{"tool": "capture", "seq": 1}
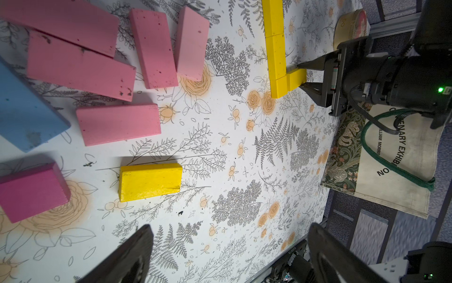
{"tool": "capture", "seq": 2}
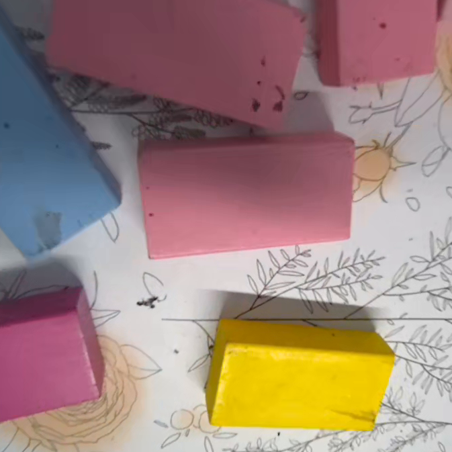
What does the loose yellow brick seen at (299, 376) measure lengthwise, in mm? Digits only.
62
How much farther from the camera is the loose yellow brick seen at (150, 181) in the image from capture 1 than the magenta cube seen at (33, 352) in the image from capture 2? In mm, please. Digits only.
40
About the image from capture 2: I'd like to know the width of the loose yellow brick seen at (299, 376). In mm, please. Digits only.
33
